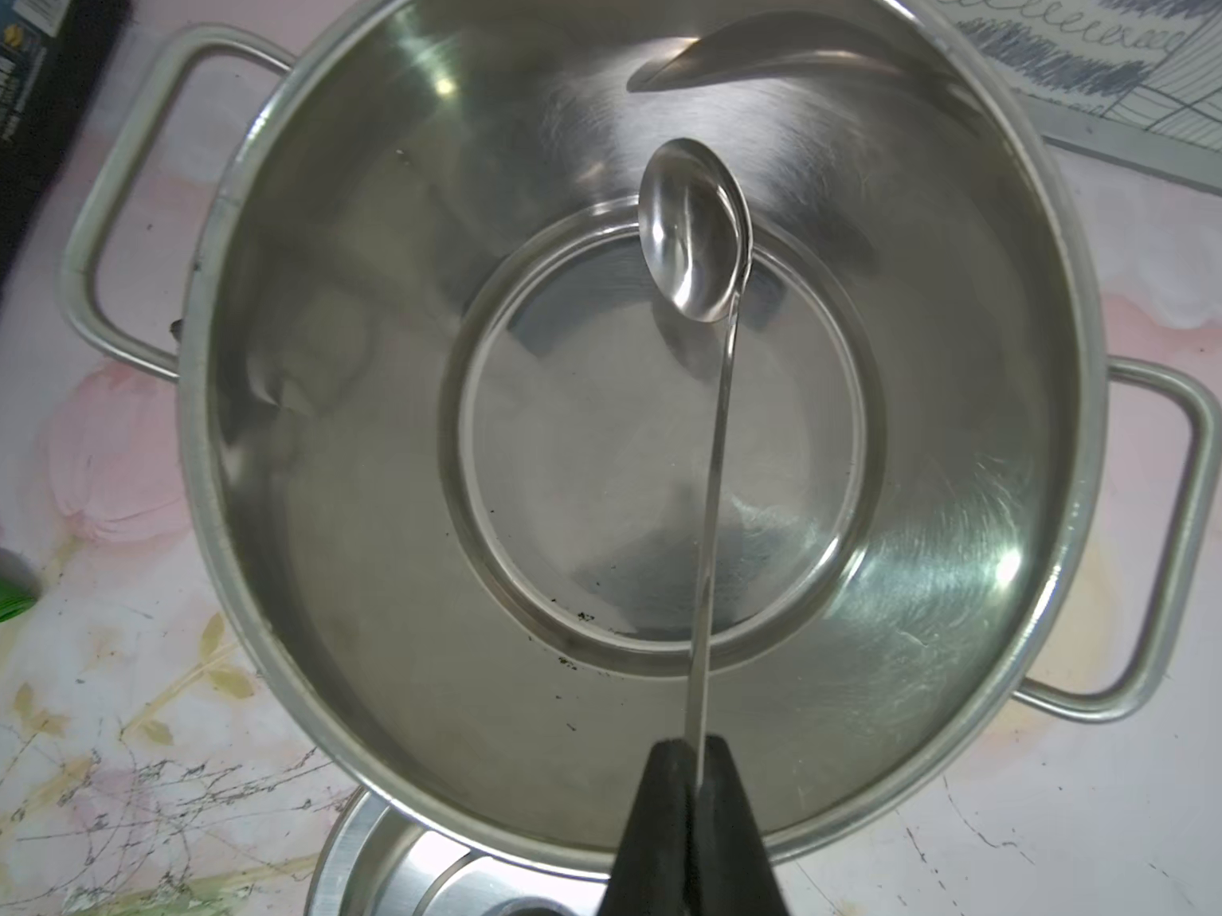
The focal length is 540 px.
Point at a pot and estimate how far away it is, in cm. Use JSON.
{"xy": [448, 394], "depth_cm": 31.0}
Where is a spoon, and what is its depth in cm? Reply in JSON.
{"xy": [693, 211], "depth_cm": 22.5}
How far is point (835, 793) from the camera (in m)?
0.152
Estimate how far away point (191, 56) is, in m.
0.152
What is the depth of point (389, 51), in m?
0.165
